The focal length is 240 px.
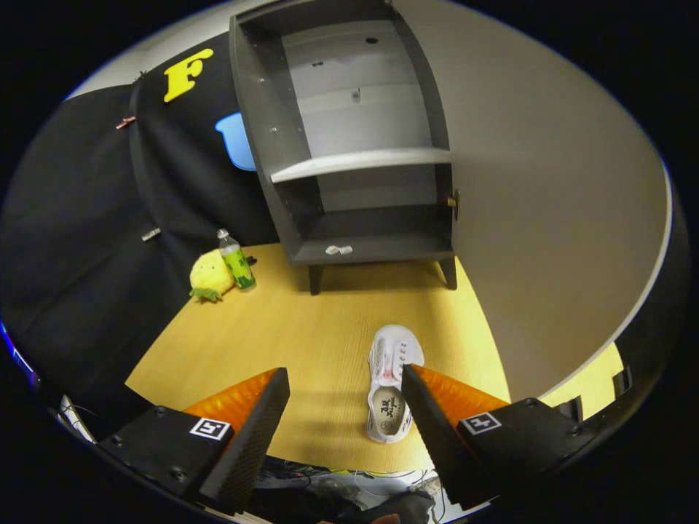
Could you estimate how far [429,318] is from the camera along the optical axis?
18.17 inches

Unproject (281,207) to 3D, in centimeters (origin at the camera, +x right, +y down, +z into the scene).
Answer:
(-13.6, -12.6, 45.6)

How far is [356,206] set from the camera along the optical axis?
736mm

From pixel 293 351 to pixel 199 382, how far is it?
0.792 feet

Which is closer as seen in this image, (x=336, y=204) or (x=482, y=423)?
(x=482, y=423)

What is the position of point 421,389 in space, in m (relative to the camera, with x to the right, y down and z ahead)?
(0.037, 0.075, 0.103)

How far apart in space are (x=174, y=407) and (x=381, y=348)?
0.476 meters

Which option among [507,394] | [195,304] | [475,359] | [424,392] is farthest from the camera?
[195,304]

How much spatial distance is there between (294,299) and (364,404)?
362 millimetres

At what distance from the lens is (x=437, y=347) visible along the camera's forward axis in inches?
15.43

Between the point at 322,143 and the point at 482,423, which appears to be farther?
the point at 322,143

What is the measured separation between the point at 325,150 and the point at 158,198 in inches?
28.00

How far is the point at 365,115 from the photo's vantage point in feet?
1.740

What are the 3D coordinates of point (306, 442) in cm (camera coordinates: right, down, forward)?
(-6.4, 31.6, 26.0)

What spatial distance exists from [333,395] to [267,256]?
0.662 m

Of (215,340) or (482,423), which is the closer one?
(482,423)

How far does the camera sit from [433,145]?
0.532 m

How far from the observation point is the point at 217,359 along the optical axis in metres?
0.442

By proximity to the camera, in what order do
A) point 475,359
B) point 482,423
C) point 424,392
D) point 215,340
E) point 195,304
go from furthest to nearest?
1. point 195,304
2. point 215,340
3. point 475,359
4. point 424,392
5. point 482,423

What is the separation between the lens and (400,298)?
0.535 metres

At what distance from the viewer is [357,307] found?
0.534 m

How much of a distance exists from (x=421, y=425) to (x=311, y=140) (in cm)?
71.5

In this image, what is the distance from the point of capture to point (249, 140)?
0.349m
